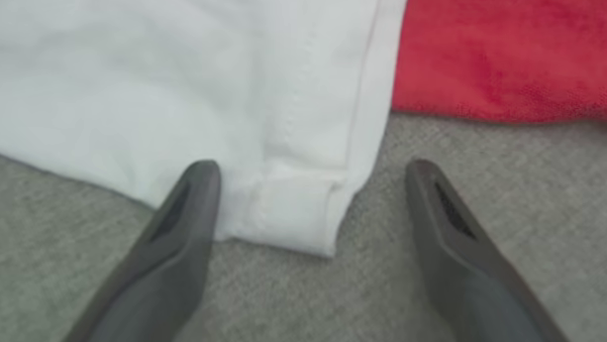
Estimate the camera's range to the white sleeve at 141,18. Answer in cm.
Approximately 11.3 cm.
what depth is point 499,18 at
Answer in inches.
Approximately 4.3 in.
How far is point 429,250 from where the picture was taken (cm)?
Approximately 8.4 cm.
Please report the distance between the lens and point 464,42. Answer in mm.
Approximately 108 mm.
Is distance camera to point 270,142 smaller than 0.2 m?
Yes.
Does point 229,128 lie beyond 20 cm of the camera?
No.
